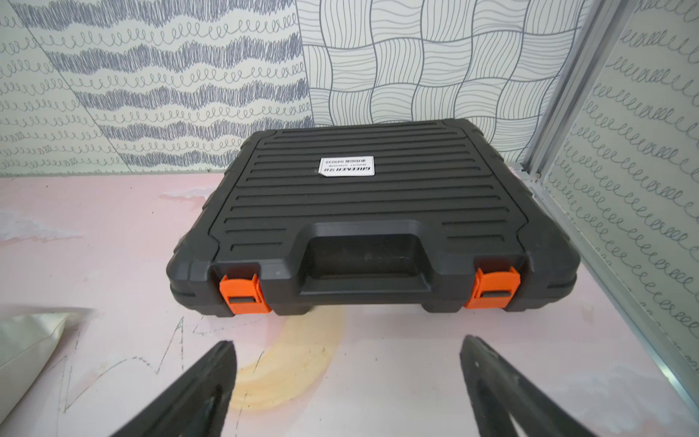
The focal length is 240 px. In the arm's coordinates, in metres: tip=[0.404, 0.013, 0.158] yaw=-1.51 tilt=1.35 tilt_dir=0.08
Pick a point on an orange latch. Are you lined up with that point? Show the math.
Orange latch: at (496, 286)
Spot straight below the gripper: below the picture
Gap right in the picture ≈ 0.120 m
Gap up in the picture ≈ 0.083 m
Picture right, in the arm's axes = (cos(yaw), sin(yaw)) = (cos(-1.51), sin(-1.51)) = (0.061, -0.998)
Picture up, in the arm's axes = (-sin(yaw), cos(yaw)) = (0.998, 0.061)
Move = gap right · picture right + gap up · picture up = 0.120 · (0.061, -0.998) + 0.083 · (0.998, 0.061) = (0.090, -0.115) m
Target = tip + move = (0.404, 0.013) + (0.090, -0.115) = (0.494, -0.102) m
Distance to move = √(0.090² + (-0.115)²) = 0.146 m
Lined up (within 0.02 m)? 0.146 ≥ 0.02, so no
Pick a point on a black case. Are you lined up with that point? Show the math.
Black case: at (389, 237)
Spot straight below the gripper: below the picture
Gap right in the picture ≈ 0.036 m
Gap up in the picture ≈ 0.129 m
Picture right, in the arm's axes = (cos(yaw), sin(yaw)) = (cos(-1.51), sin(-1.51)) = (0.061, -0.998)
Picture up, in the arm's axes = (-sin(yaw), cos(yaw)) = (0.998, 0.061)
Move = gap right · picture right + gap up · picture up = 0.036 · (0.061, -0.998) + 0.129 · (0.998, 0.061) = (0.131, -0.028) m
Target = tip + move = (0.404, 0.013) + (0.131, -0.028) = (0.535, -0.015) m
Distance to move = √(0.131² + (-0.028)²) = 0.134 m
Lined up (within 0.02 m)? 0.134 ≥ 0.02, so no
